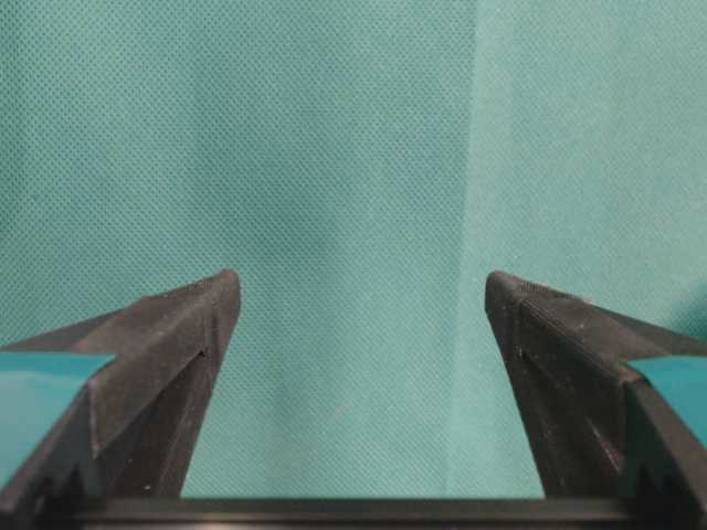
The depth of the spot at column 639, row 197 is 0.213 metres.
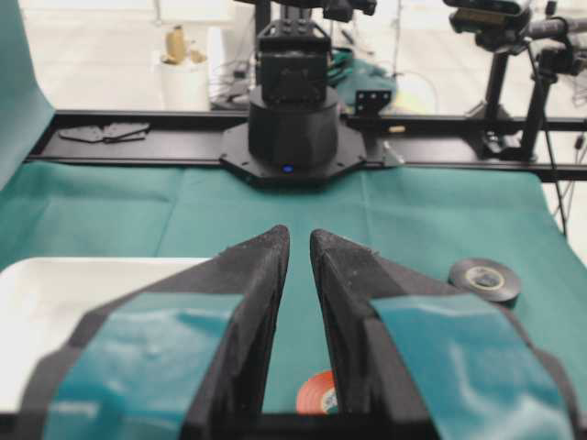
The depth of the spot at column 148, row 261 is 0.566 metres.
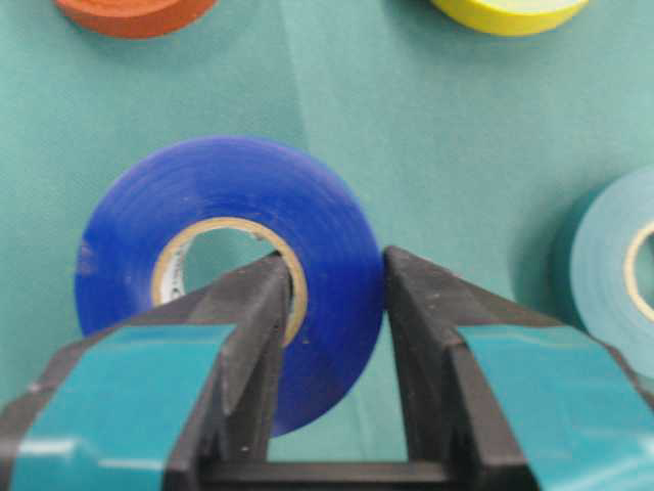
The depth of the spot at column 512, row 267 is 0.223 metres.
